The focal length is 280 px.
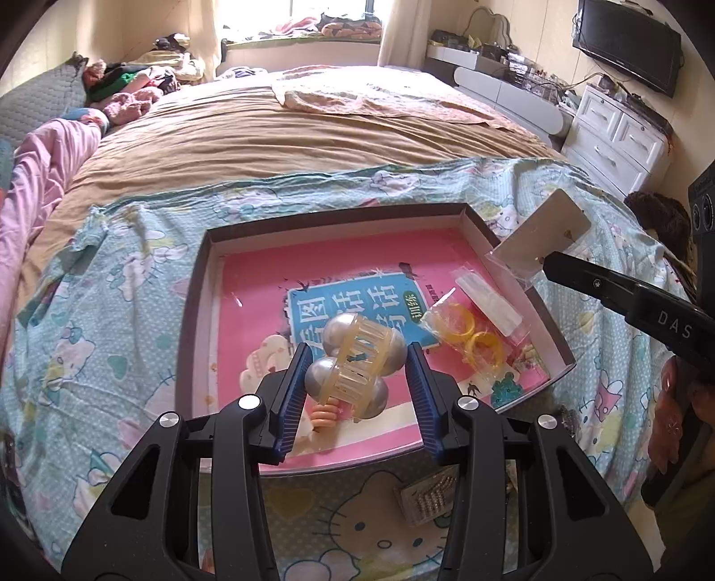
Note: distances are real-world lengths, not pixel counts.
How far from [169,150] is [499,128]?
919mm

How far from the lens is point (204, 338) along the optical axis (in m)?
0.20

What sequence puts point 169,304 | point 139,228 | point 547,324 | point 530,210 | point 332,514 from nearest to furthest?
1. point 332,514
2. point 547,324
3. point 169,304
4. point 139,228
5. point 530,210

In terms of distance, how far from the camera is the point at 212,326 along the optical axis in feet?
0.72

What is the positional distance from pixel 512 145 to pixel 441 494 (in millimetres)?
760

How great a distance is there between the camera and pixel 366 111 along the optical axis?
59.6 cm

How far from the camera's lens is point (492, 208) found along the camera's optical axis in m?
0.36

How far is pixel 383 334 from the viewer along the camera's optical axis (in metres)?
0.11

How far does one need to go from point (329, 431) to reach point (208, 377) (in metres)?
0.11

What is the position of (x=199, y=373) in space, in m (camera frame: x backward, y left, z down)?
(-0.181, 0.122, 0.068)

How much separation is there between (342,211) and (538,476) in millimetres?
276

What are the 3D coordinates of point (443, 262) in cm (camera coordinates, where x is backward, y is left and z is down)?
(-29.1, -9.5, -2.6)

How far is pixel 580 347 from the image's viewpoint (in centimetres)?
22.8

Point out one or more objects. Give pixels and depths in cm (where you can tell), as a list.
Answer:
- blue-covered booklet (353, 309)
- bed sheet (112, 313)
- box (199, 286): 21.7 cm

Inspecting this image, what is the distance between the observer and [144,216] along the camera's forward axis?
0.32m

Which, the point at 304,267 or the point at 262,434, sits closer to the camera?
the point at 262,434

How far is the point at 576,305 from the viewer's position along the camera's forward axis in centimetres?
26.3

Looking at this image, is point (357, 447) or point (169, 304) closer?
point (357, 447)
